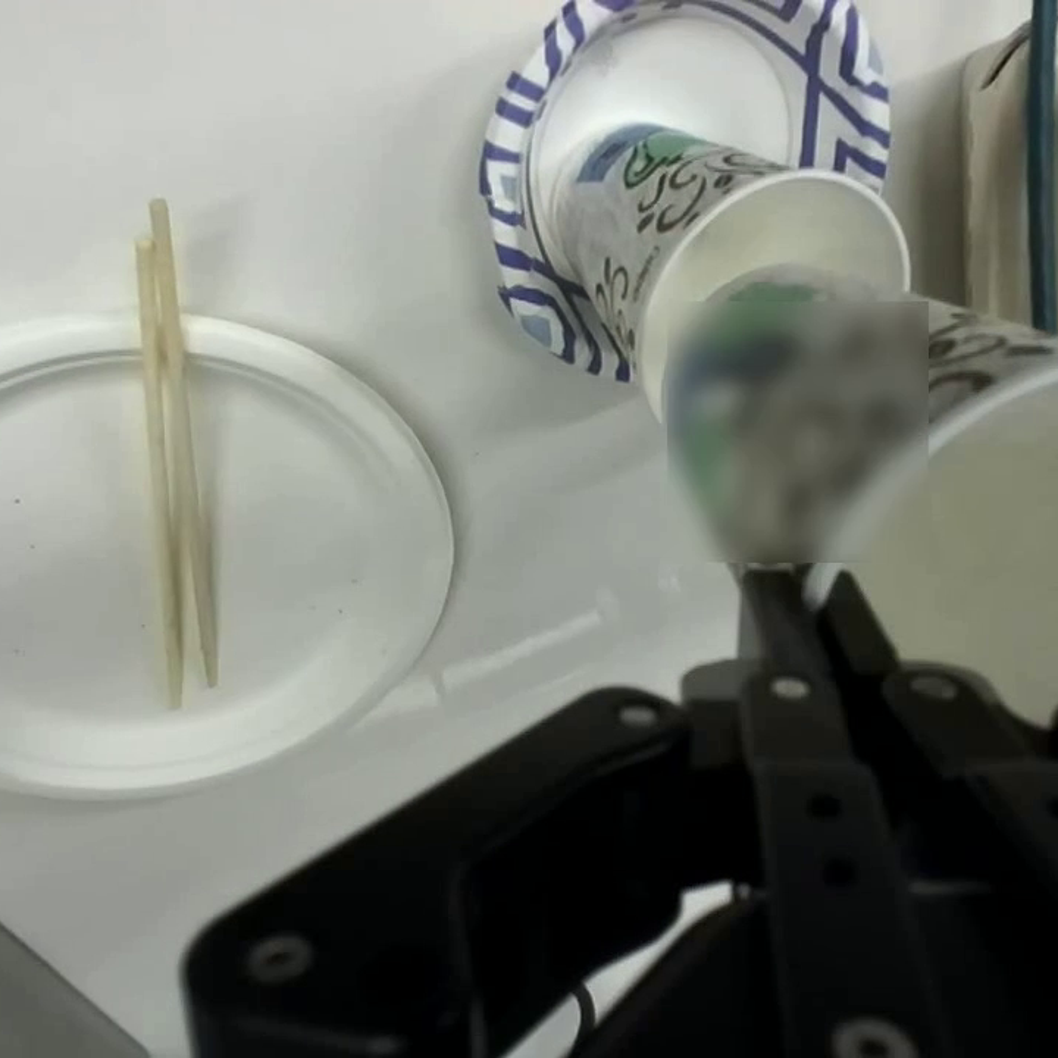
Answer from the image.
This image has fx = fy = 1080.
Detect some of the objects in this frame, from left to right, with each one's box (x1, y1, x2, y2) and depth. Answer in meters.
wooden chopstick: [135, 240, 184, 710], 0.405 m
wooden chopstick: [150, 198, 217, 686], 0.406 m
blue patterned paper plate: [479, 0, 890, 382], 0.364 m

